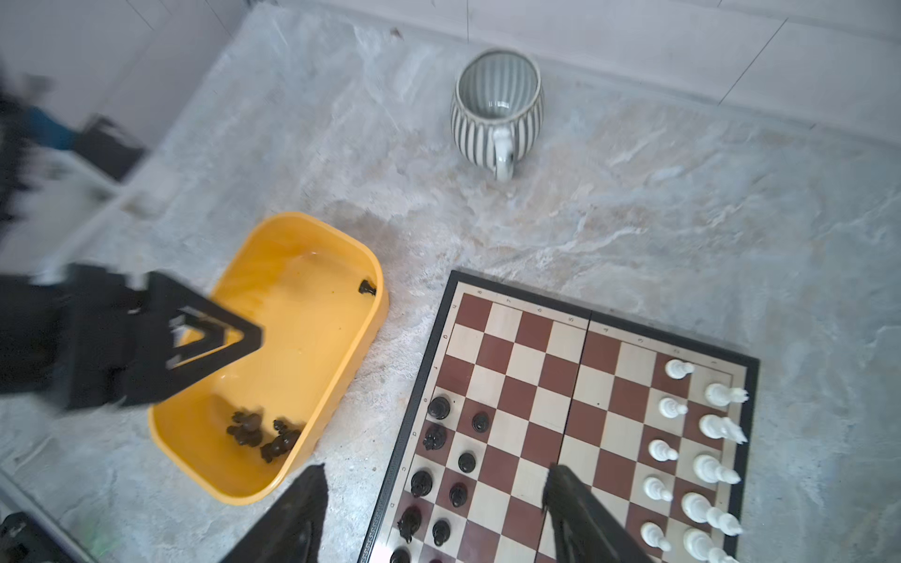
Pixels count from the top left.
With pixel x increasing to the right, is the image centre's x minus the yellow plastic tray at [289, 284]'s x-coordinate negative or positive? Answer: positive
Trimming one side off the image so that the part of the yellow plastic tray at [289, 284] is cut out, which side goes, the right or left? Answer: left
